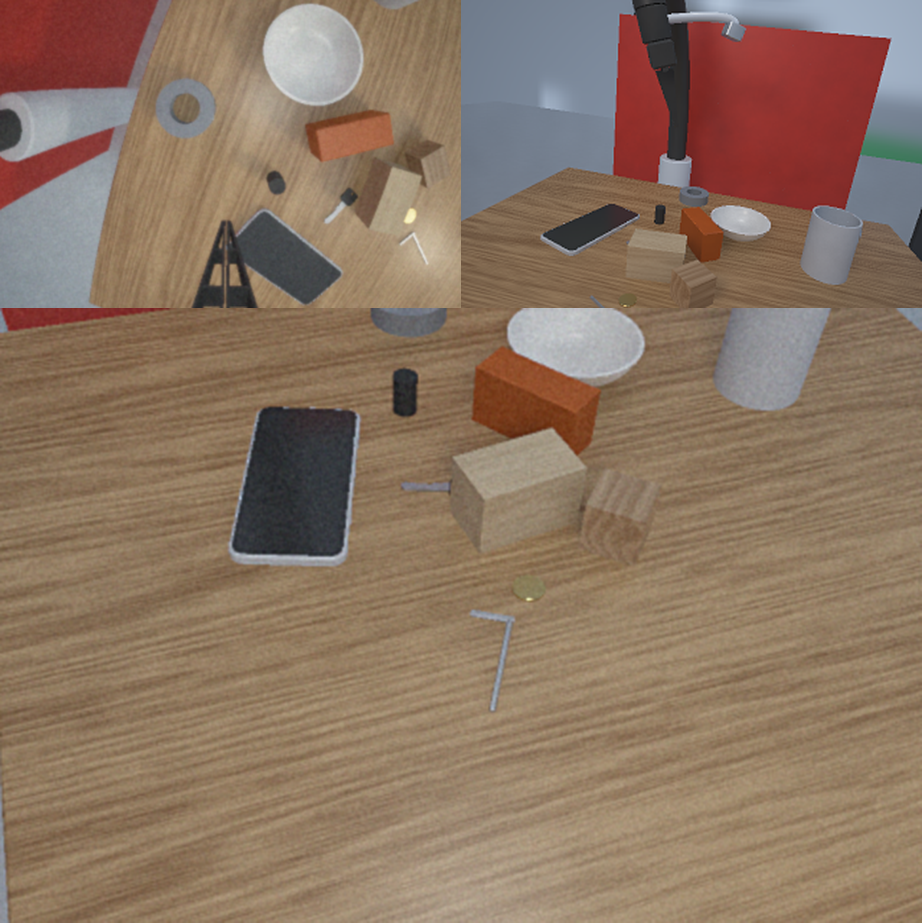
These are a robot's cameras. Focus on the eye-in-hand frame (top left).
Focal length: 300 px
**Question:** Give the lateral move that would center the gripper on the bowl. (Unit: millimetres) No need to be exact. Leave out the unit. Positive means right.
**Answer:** 91

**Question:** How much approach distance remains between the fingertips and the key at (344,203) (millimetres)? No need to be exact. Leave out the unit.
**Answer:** 133

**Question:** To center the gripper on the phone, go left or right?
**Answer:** right

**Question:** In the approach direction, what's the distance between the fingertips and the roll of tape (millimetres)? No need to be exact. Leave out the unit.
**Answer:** 155

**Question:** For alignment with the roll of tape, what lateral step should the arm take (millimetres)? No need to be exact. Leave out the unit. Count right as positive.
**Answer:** -59

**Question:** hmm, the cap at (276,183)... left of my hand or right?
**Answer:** right

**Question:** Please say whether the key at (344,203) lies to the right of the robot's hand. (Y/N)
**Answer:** Y

